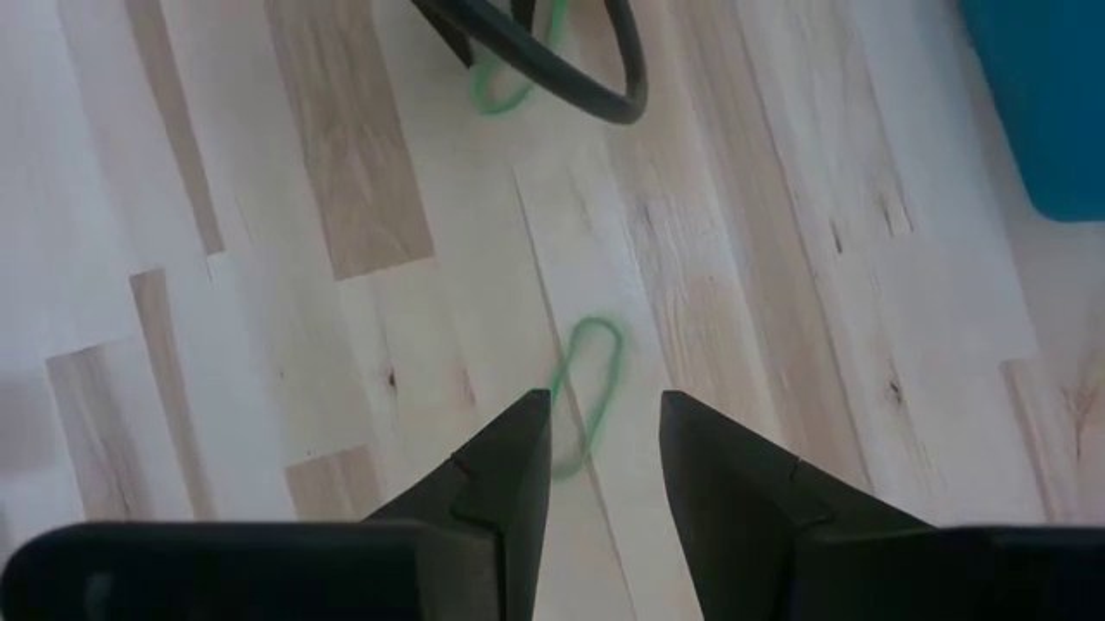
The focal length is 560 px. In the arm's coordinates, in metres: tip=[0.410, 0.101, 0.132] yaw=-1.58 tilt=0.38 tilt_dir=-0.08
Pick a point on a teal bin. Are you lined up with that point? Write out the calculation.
Teal bin: pixel (1038, 35)
Spot straight below the gripper: (568, 362)
Gap right in the image ≈ 0.192 m
Gap up in the image ≈ 0.136 m
Image right, in the arm's axes = (cos(yaw), sin(yaw)) = (cos(-1.58), sin(-1.58)) = (-0.009, -1.000)
Image up, in the arm's axes = (-sin(yaw), cos(yaw)) = (1.000, -0.009)
Move = gap right · image right + gap up · image up = 0.192 · (-0.009, -1.000) + 0.136 · (1.000, -0.009) = (0.134, -0.193) m
Target = tip + move = (0.410, 0.101) + (0.134, -0.193) = (0.544, -0.092) m
Distance to move = √(0.134² + (-0.193)²) = 0.235 m
Lined up (within 0.02 m)? 0.235 ≥ 0.02, so no
